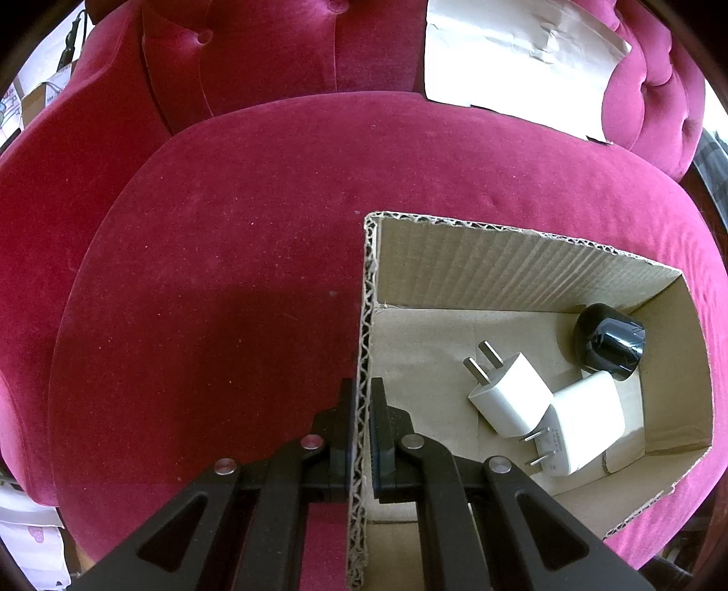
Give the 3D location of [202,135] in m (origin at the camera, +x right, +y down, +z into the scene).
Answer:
(-0.196, -0.225, 0.257)

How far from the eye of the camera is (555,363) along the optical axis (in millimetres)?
131

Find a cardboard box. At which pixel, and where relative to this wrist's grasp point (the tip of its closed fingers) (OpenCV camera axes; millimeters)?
(500, 267), offset (63, -55, -19)

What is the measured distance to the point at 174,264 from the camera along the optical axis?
0.174m

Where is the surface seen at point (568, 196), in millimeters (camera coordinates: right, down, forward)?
(192, -108, 186)

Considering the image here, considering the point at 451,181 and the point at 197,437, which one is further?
the point at 451,181

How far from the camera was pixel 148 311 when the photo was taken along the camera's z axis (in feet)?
0.522

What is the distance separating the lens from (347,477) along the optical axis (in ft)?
0.216

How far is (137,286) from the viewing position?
0.554ft

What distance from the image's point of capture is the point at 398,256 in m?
0.111

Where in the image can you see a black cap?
(610,341)

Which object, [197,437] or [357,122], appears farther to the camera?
[357,122]

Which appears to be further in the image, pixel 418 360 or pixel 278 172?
pixel 278 172

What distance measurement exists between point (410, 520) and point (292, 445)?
0.078m

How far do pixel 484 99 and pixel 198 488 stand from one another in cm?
41.2

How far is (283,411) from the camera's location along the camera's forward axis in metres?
0.131

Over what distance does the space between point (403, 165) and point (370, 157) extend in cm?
2.9

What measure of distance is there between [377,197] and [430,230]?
10.6 centimetres

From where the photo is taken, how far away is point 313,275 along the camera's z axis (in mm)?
162
